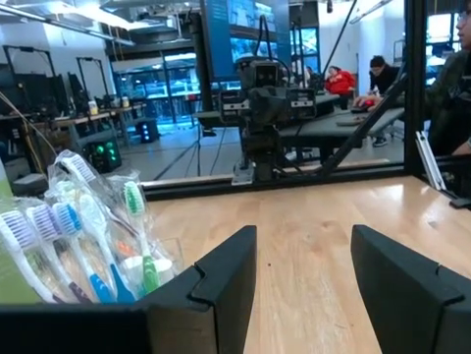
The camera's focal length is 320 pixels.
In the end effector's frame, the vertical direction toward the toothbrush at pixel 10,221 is down.
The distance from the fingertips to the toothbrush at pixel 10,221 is 21.2 centimetres.
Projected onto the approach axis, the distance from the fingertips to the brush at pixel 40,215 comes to 11.6 centimetres.
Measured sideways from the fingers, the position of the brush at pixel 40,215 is 18.5 centimetres left.
